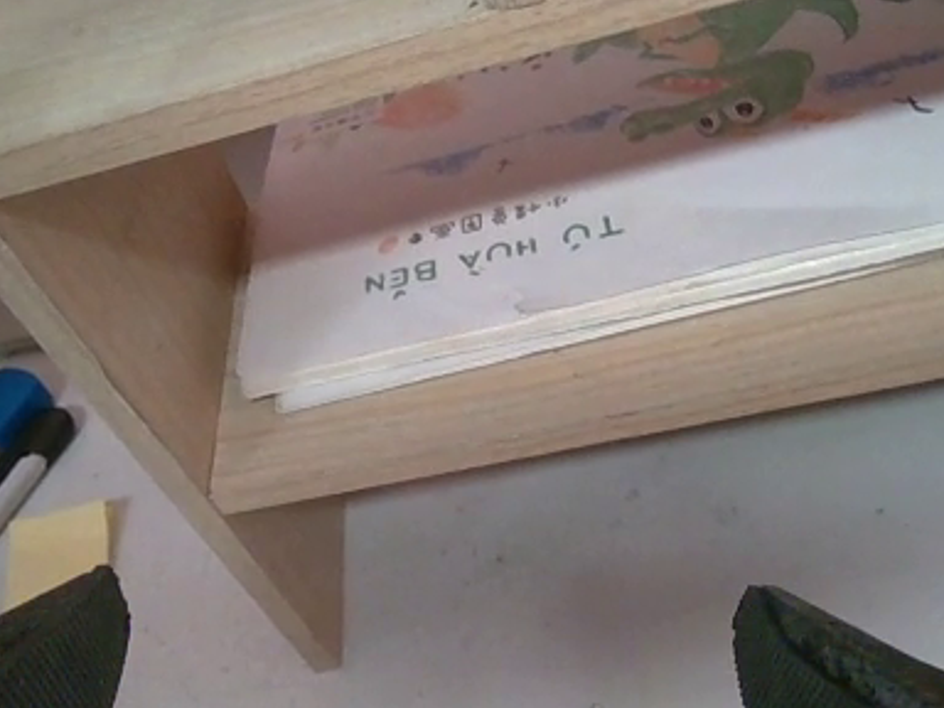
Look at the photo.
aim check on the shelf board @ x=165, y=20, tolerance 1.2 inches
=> No.
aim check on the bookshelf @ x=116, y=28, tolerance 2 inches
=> No.
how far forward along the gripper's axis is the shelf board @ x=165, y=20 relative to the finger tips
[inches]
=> Roughly 5.5 inches ahead of the tips.
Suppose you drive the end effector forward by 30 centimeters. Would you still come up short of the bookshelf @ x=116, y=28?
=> No.
